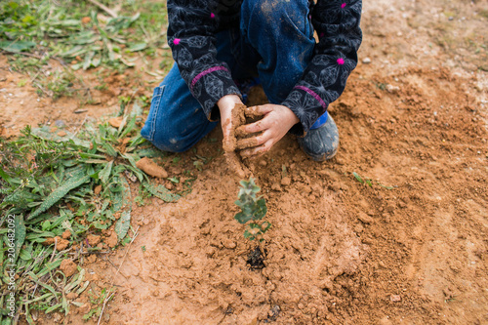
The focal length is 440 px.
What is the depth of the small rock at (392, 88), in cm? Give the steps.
Endpoints: (385, 86), (399, 89)
Actual size: about 3.3 cm
Size in the image = sqrt((399 - 385)^2 + (89 - 86)^2) = 14 px
Distance = focal length * actual size / size in the image = 440 * 3.3 / 14 = 103.7 cm
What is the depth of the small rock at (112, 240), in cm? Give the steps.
Endpoints: (117, 234), (107, 245)
Actual size: about 2.7 cm
Size in the image = sqrt((117 - 107)^2 + (245 - 234)^2) = 15 px
Distance = focal length * actual size / size in the image = 440 * 2.7 / 15 = 79.2 cm
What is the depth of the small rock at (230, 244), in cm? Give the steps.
Endpoints: (222, 243), (236, 243)
Actual size: about 2.5 cm
Size in the image = 236 - 222 = 14 px
Distance = focal length * actual size / size in the image = 440 * 2.5 / 14 = 78.6 cm
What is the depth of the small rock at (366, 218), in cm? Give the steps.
Endpoints: (357, 213), (371, 222)
Actual size: about 3.2 cm
Size in the image = sqrt((371 - 357)^2 + (222 - 213)^2) = 17 px
Distance = focal length * actual size / size in the image = 440 * 3.2 / 17 = 82.8 cm
